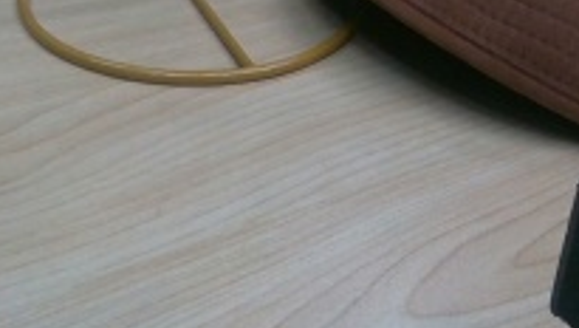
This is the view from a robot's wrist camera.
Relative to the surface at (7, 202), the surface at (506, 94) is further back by 7.6 cm.
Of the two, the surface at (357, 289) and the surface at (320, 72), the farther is the surface at (320, 72).
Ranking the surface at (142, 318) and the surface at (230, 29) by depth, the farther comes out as the surface at (230, 29).
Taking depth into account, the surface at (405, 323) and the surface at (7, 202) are 11.5 cm apart.
